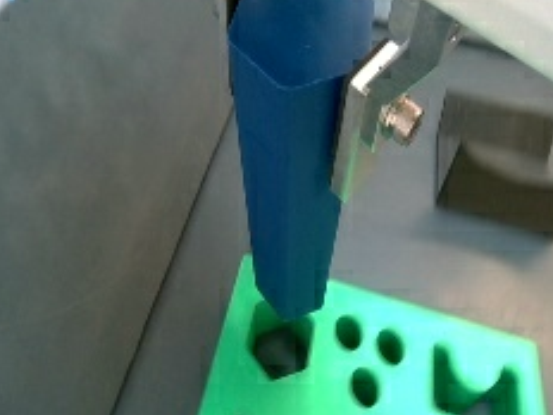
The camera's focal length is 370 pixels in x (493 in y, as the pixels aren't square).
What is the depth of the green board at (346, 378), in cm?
26.9
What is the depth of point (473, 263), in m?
0.366
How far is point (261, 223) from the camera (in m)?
0.182
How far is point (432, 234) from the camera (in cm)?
38.2
